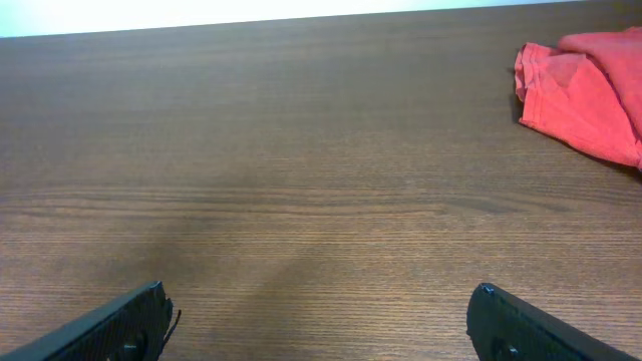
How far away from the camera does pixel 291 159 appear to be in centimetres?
32.1

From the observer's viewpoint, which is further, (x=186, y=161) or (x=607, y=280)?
(x=186, y=161)

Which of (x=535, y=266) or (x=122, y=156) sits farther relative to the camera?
(x=122, y=156)

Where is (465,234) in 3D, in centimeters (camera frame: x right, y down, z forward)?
(11.4, 4.2, 25.0)

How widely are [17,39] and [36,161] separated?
1.367 feet

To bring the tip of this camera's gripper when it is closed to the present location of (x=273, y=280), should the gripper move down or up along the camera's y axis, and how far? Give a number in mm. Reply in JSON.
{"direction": "down", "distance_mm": 39}

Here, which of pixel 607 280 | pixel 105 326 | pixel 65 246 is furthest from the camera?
pixel 65 246

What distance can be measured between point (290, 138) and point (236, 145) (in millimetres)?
57

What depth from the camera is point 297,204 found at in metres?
0.283

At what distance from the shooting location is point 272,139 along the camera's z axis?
344 mm

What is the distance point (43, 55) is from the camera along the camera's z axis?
53.7 cm

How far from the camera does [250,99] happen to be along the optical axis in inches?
15.73

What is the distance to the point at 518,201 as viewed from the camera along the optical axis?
0.268m

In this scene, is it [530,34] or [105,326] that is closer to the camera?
[105,326]

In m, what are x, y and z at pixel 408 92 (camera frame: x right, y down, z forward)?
(0.107, -0.103, 0.385)

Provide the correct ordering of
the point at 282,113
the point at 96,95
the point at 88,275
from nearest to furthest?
the point at 88,275 → the point at 282,113 → the point at 96,95

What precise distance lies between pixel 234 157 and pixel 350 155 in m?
0.117

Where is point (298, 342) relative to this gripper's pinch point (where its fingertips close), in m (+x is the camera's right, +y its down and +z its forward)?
(-0.012, 0.069, 0.111)

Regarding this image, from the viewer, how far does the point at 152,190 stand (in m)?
0.307

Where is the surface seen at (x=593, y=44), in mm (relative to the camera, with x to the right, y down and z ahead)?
(306, -150, 359)

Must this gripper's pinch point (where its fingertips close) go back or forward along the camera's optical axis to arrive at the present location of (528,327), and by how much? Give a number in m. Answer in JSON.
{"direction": "back", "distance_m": 0.025}

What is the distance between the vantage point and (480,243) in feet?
0.801

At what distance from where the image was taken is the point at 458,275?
229mm

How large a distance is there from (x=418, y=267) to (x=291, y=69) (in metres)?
0.317

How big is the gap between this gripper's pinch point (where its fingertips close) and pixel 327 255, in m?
0.154

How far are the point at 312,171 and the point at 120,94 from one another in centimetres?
30.5

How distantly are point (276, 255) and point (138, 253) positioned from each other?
113 mm
